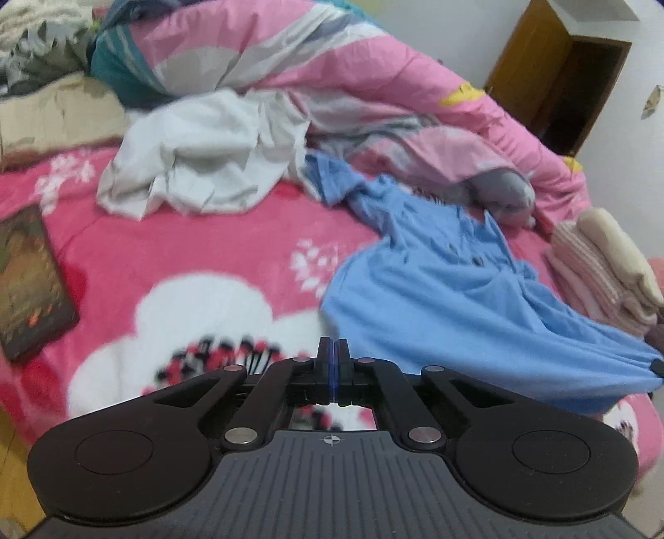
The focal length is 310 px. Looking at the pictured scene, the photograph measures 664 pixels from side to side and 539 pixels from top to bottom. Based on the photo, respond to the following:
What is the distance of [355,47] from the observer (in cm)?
44.4

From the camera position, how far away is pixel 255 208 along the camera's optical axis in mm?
346

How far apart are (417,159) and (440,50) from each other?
2.31m

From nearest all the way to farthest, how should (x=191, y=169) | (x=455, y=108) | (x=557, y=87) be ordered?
(x=191, y=169)
(x=455, y=108)
(x=557, y=87)

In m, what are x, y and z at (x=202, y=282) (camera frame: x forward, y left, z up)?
(0.236, 0.106, -0.008)

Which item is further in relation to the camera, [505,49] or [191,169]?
[505,49]

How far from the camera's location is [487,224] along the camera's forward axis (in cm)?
51.9

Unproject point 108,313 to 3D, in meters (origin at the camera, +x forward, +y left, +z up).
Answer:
(0.180, 0.163, -0.030)

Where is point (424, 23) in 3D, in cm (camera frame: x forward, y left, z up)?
(188.2, -76.2, 208.2)

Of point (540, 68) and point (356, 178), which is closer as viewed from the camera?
point (356, 178)

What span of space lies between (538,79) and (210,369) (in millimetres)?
3163

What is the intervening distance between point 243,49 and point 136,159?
285mm

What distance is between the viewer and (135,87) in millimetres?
398

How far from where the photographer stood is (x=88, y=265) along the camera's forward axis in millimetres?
196

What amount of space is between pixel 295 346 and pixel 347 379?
0.14 meters

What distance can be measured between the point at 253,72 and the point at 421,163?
13.99 inches

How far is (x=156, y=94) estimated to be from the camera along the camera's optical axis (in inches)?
16.73

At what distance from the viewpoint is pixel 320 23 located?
41.0 centimetres

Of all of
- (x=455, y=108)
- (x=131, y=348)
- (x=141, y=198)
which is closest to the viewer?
(x=131, y=348)

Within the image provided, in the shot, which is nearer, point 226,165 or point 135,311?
point 135,311

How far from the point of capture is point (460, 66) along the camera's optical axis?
2.04 metres

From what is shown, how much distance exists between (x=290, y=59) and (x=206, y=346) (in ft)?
1.57

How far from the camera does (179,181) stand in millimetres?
296
